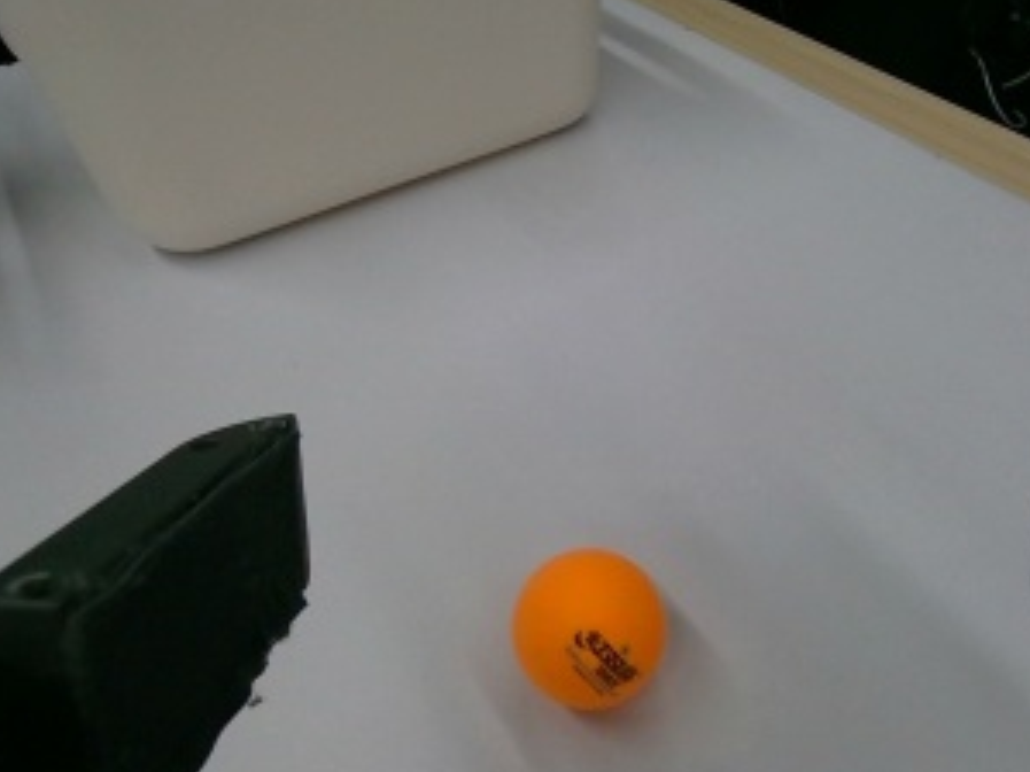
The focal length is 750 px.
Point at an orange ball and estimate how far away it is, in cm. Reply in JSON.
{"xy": [587, 608], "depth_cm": 17.8}
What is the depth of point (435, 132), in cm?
34.9
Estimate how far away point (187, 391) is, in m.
0.281
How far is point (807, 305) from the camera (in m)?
0.303
